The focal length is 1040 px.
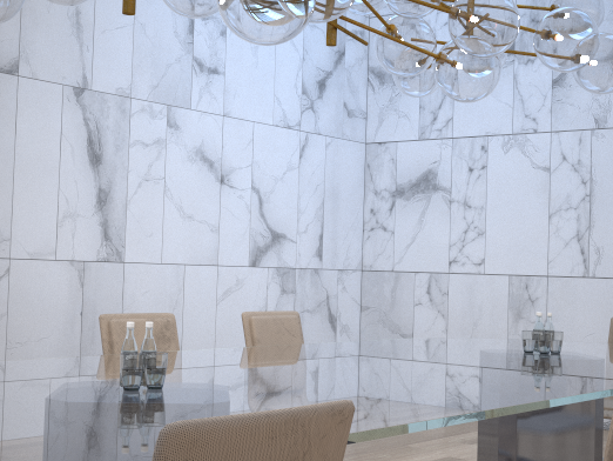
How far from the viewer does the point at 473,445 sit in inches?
299

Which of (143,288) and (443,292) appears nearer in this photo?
(143,288)

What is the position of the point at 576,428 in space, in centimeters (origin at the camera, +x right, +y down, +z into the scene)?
(139, 102, 532)

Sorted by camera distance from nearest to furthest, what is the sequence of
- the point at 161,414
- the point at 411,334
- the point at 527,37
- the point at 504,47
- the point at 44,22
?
the point at 161,414
the point at 504,47
the point at 44,22
the point at 527,37
the point at 411,334

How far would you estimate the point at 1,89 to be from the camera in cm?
709

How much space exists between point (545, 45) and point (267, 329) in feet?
7.72

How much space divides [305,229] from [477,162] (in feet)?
5.50

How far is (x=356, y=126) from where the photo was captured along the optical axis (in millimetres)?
10133

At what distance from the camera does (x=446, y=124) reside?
9659 mm

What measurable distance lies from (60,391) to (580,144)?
6.44 metres

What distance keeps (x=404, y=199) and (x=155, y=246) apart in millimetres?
2797

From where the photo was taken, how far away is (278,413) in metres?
1.80

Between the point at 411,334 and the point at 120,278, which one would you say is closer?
the point at 120,278

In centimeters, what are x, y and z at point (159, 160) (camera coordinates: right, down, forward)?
(-115, -55, 817)

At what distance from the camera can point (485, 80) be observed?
4.32 m

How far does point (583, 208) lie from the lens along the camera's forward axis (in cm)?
875

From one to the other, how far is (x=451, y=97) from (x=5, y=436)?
260cm

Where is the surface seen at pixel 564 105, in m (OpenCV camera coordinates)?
(2.22, -1.08, 8.91)

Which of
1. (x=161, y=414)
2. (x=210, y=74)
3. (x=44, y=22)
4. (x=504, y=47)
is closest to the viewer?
(x=161, y=414)

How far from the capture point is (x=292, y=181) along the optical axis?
9.41m

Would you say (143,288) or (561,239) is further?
(561,239)

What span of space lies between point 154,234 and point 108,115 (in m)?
0.99

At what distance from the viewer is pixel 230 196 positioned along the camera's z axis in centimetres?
878
